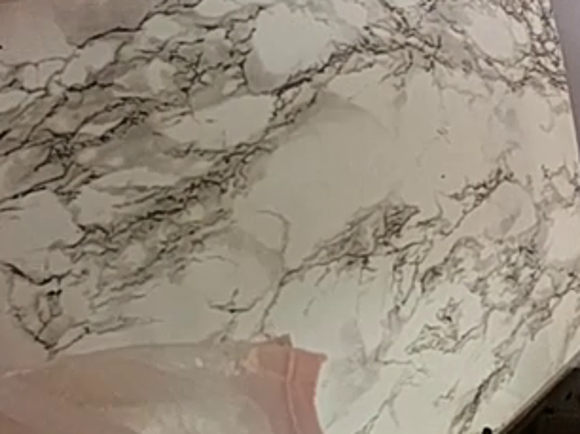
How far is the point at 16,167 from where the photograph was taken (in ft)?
0.883

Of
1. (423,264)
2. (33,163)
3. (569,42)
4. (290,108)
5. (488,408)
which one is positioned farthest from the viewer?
(569,42)

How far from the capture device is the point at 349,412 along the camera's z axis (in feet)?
1.311

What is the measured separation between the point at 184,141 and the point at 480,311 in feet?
0.960

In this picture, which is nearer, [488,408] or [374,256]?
[374,256]

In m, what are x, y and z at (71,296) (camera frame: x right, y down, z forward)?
(-0.102, 0.038, 0.285)

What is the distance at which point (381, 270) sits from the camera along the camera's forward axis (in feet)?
1.389

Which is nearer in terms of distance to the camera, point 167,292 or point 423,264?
point 167,292

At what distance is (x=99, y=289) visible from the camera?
0.295m

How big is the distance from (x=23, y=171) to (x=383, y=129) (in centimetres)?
24.5

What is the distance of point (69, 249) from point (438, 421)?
310 mm

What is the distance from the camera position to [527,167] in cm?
55.9

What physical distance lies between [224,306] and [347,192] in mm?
115

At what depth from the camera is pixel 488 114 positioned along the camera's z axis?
20.37 inches

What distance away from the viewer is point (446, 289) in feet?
1.537

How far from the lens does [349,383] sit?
0.400 meters

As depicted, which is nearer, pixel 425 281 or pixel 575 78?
pixel 425 281

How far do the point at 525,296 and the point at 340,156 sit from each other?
0.851 feet

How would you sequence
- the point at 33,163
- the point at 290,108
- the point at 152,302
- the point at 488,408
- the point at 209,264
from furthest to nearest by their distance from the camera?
the point at 488,408 → the point at 290,108 → the point at 209,264 → the point at 152,302 → the point at 33,163

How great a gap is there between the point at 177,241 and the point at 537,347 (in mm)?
391

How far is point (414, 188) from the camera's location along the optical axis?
449 millimetres

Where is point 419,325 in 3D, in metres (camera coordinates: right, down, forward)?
(0.092, 0.078, 0.448)

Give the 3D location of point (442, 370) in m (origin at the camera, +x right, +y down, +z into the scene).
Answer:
(0.114, 0.116, 0.464)
